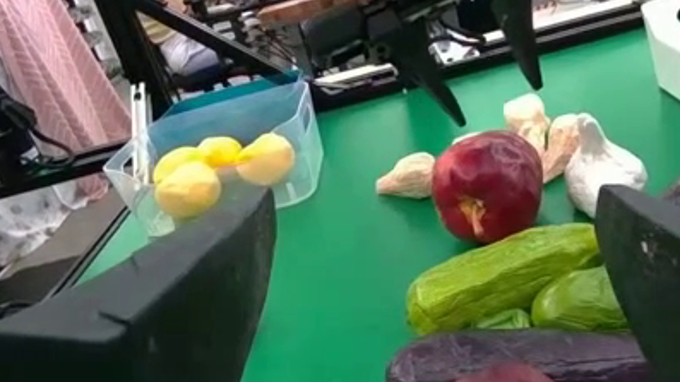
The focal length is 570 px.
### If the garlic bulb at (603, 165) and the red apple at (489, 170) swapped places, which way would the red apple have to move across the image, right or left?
right

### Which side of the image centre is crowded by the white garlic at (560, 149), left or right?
right

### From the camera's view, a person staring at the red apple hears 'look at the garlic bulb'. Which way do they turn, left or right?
right

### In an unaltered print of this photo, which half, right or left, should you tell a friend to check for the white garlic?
right

